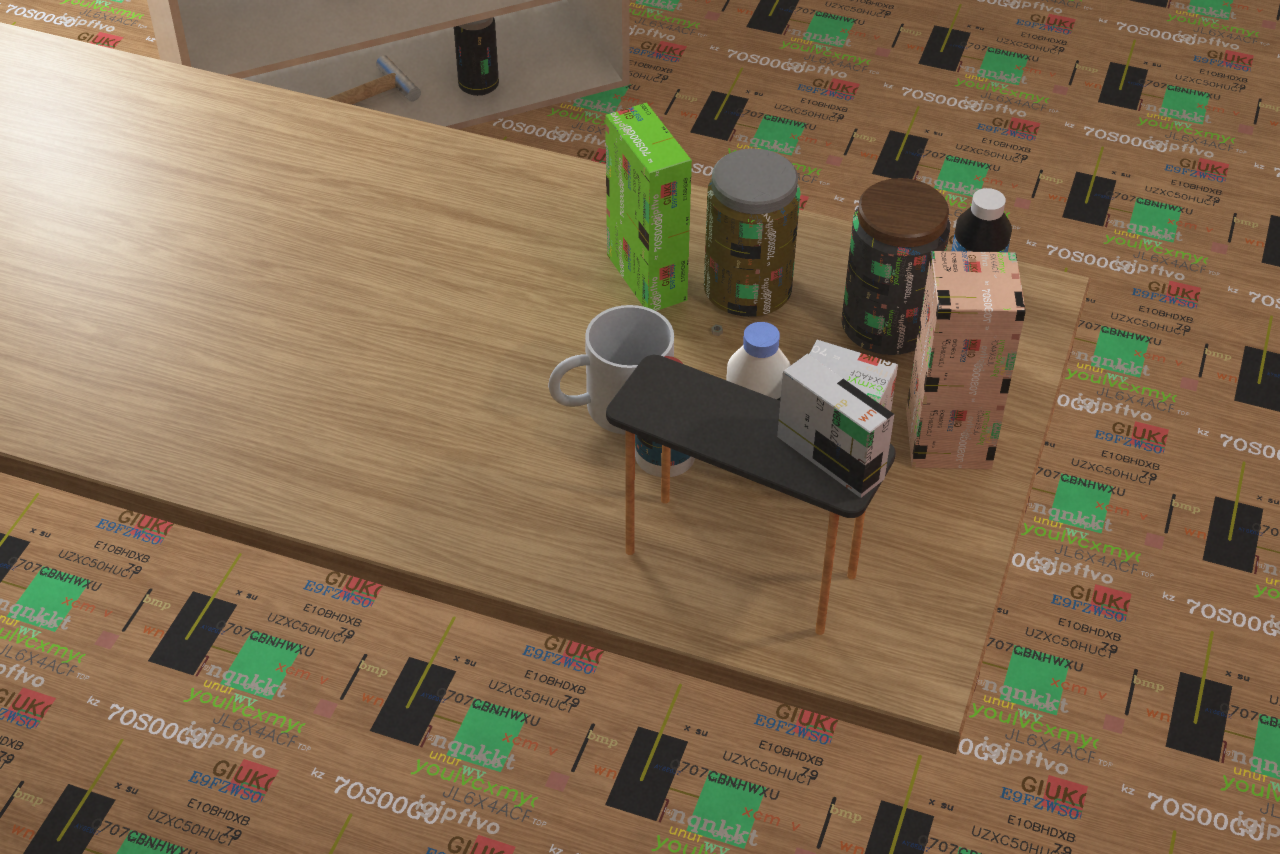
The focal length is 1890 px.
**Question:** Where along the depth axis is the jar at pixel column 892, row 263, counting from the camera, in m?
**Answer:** 1.67 m

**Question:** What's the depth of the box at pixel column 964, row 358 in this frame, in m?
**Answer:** 1.57 m

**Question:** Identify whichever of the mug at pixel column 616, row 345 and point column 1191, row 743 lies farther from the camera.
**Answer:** point column 1191, row 743

